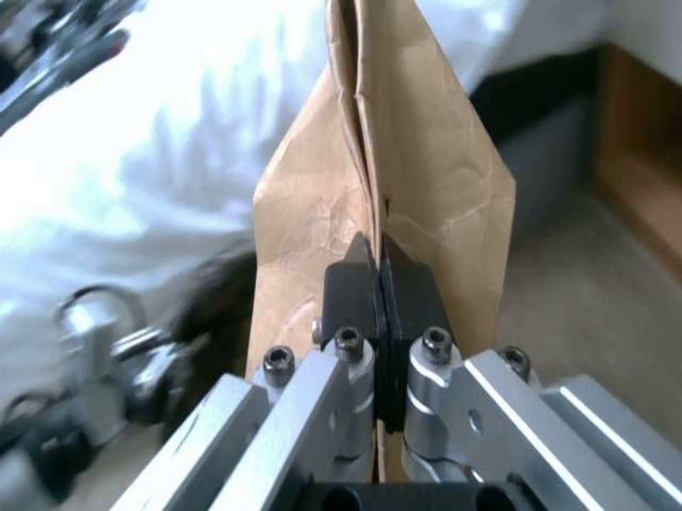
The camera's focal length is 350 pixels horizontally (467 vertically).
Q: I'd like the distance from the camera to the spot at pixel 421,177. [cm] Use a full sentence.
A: From the viewpoint of this photo, the spot at pixel 421,177 is 16.0 centimetres away.
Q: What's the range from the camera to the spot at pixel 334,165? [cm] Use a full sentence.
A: In camera coordinates, the spot at pixel 334,165 has a depth of 15.5 centimetres.
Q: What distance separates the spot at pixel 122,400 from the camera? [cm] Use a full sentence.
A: The distance from the camera to the spot at pixel 122,400 is 37.9 centimetres.
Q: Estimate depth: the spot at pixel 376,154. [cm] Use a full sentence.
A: The distance between the lens and the spot at pixel 376,154 is 14.2 centimetres.
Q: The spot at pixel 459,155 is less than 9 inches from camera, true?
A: yes
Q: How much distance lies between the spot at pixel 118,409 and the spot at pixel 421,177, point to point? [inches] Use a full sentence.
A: From the spot at pixel 118,409 to the spot at pixel 421,177 it is 15.3 inches.
